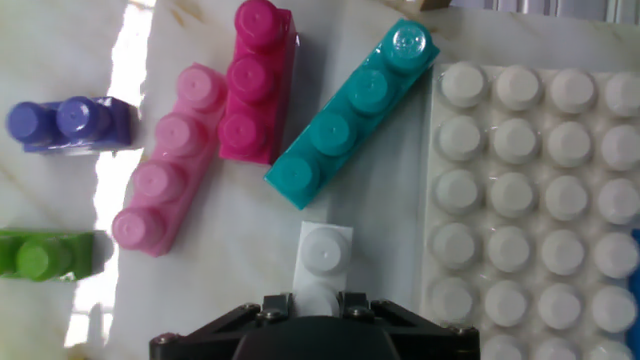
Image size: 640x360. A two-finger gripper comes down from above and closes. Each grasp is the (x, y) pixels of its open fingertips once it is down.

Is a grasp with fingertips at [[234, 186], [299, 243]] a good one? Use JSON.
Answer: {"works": false, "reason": "misses"}

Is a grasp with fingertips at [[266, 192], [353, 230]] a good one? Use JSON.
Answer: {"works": false, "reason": "slips"}

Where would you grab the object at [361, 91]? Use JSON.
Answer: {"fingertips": [[318, 88], [384, 145]]}

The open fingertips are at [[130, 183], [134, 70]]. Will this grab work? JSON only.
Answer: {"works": false, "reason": "slips"}

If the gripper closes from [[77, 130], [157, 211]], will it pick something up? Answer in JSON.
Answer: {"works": false, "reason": "finger_hits_object"}

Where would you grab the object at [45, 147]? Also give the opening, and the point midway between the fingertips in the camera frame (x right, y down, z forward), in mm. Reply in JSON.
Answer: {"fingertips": [[77, 88], [80, 166]], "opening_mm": 53, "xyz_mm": [-163, -32, 304]}

